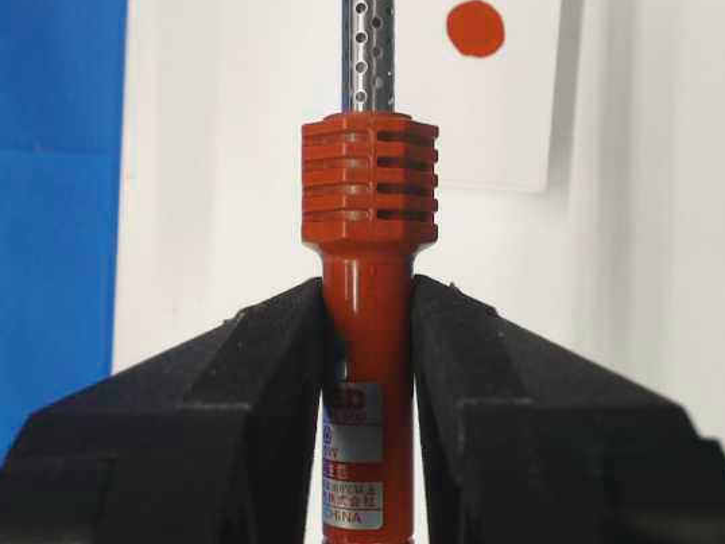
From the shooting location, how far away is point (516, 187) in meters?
0.29

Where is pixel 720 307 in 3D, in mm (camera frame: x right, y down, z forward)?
(125, 13, 305)

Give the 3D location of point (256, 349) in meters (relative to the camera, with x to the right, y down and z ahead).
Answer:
(-0.013, 0.009, 0.107)

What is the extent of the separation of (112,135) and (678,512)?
251 millimetres

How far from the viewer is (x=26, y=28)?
11.09 inches

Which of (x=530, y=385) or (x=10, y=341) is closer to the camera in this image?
(x=530, y=385)

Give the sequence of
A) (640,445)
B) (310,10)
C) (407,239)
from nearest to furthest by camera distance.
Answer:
1. (640,445)
2. (407,239)
3. (310,10)

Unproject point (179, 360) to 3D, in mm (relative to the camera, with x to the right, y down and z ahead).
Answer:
(-21, 10, 103)

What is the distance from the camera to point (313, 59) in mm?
287

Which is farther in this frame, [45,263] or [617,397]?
[45,263]

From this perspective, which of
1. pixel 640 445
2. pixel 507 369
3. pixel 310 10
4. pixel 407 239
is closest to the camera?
pixel 640 445

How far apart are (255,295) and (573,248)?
4.29 inches

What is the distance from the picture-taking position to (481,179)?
290 mm

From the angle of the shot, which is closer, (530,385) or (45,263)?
(530,385)

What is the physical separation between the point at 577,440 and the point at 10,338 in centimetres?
24.9

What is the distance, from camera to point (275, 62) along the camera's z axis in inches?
11.28

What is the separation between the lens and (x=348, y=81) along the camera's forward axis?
15.5 centimetres

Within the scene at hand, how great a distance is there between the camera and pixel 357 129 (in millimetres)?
148

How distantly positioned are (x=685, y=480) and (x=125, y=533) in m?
0.04

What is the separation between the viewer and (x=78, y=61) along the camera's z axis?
0.28 meters

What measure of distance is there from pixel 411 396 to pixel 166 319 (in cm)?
15.2

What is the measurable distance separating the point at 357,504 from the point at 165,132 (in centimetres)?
17.1

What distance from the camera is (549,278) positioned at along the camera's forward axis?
29.8 centimetres
